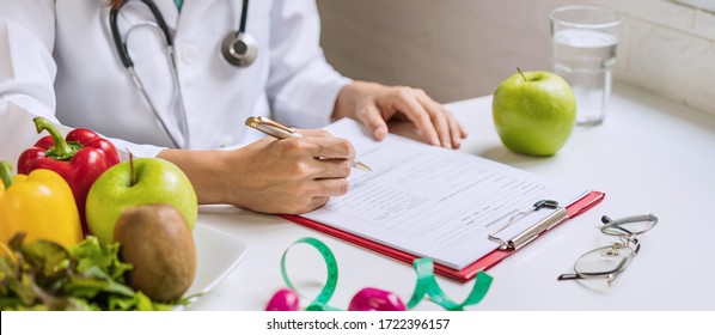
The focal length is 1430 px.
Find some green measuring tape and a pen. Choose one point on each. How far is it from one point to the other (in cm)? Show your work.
Green measuring tape: at (417, 294), depth ≈ 117.2 cm
Pen: at (285, 133), depth ≈ 134.0 cm
Offset across the image ≈ 17.9 cm
Depth offset = 134.0 − 117.2 = 16.8 cm
Straight-line distance = √(offset across the image² + depth offset²) = √(17.9² + 16.8²) = 24.5 cm
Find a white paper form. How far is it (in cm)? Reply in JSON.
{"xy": [434, 199], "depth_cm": 134.4}
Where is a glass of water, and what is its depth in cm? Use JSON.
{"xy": [586, 56], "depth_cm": 160.4}
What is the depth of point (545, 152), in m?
1.47
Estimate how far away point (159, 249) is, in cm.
110.1
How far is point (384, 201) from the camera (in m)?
1.34
